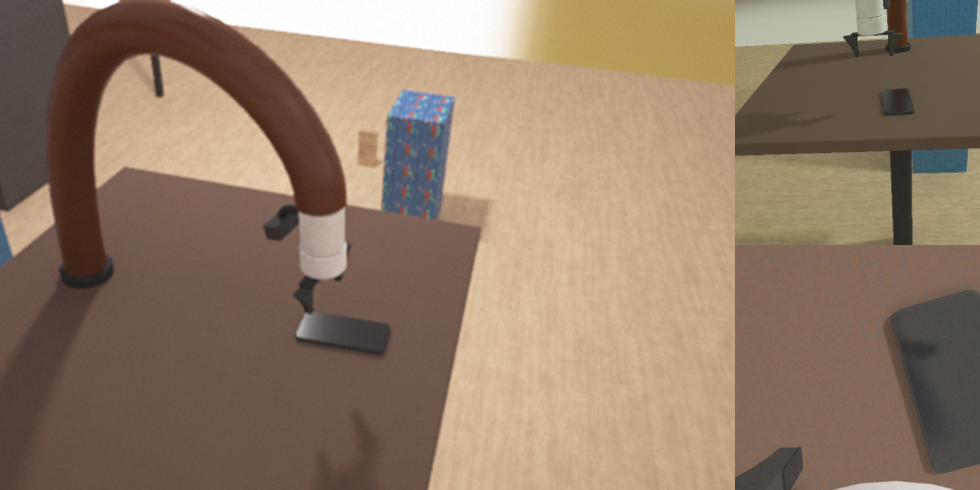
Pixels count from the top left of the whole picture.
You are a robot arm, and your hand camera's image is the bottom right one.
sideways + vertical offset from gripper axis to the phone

The move is 0.045 metres right and 0.003 metres up.

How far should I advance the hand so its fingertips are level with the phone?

0.109 metres in the pointing direction.

